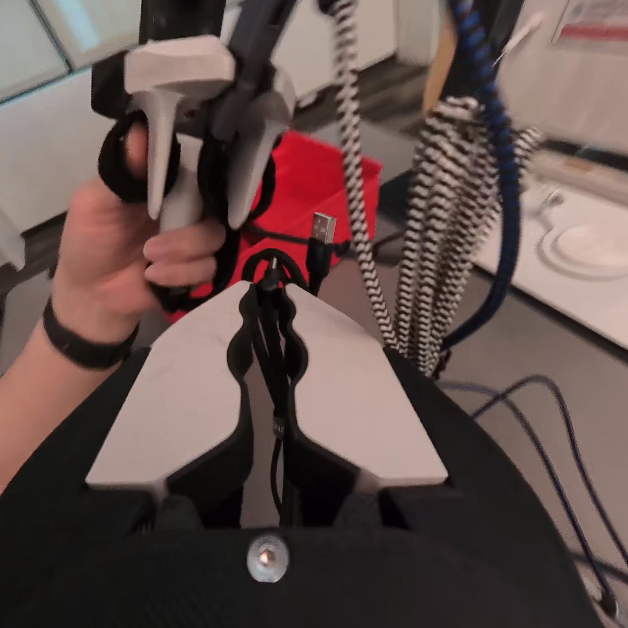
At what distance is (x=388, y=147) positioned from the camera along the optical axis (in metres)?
0.657

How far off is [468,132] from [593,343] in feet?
1.139

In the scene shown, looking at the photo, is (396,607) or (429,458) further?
(429,458)

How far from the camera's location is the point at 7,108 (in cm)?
194.2

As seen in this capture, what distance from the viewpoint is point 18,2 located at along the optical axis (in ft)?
5.875

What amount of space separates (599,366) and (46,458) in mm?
397

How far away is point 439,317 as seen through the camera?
113 millimetres

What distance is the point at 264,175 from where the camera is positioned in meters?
0.168

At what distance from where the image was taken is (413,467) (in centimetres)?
6.9

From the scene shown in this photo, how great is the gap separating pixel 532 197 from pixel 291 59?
2.894 metres

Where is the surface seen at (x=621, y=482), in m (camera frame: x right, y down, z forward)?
(0.208, 0.116, 0.279)

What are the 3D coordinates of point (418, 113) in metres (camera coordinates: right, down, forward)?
(0.641, -1.280, 2.383)

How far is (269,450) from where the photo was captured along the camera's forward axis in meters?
0.331

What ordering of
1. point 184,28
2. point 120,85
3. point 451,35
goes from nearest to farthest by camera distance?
point 120,85 < point 184,28 < point 451,35

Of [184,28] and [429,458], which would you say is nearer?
[429,458]

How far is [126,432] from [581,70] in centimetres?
36.5

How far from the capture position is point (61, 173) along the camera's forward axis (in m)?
2.263

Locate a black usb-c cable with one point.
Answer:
(274,360)
